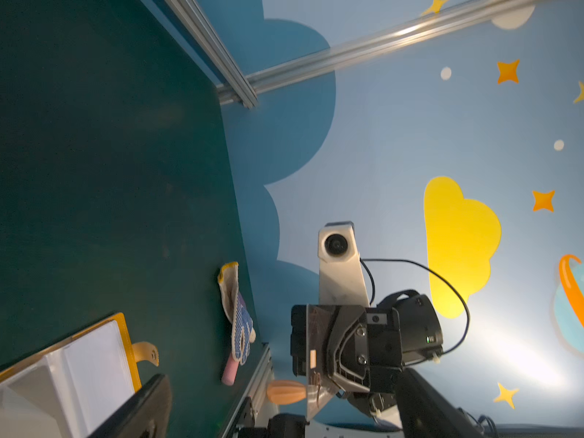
Input: Let me know the depth of the spot at pixel (515, 184). Use inches. Digits only.
Output: 25.6
Input: Work out how far the spot at pixel (558, 315) is from the camera's viewpoint. Use inches. Digits only.
Output: 25.3
Input: Give the depth of the spot at pixel (81, 20) relative to the camera. Use inches. Digits only.
Output: 11.9
Input: How far is the spot at pixel (479, 217) beyond the spot at pixel (80, 354) as seen from the camera? Use inches. Digits only.
Output: 17.8
Input: If you measured straight from the spot at pixel (80, 354) to the spot at pixel (515, 184) with a ruler, what would you get? Use inches. Digits only.
Output: 35.4
Input: is the spot at pixel (204, 88) closer than 20 in to the camera
Output: No.
Input: Give me the range from the camera to the spot at pixel (220, 230). Use inches. Digits only.
Output: 22.1
